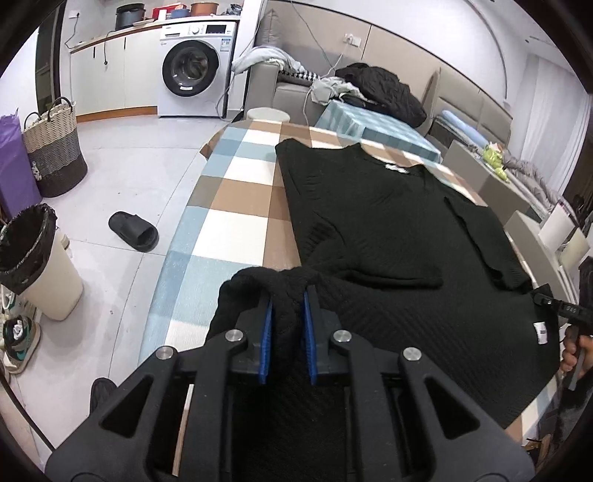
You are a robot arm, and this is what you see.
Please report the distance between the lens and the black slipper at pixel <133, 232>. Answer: Approximately 76.1 centimeters
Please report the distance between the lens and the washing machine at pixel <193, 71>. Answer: Approximately 150.3 centimeters
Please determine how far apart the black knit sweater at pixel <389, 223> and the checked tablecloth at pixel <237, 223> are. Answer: Approximately 19.1 centimeters
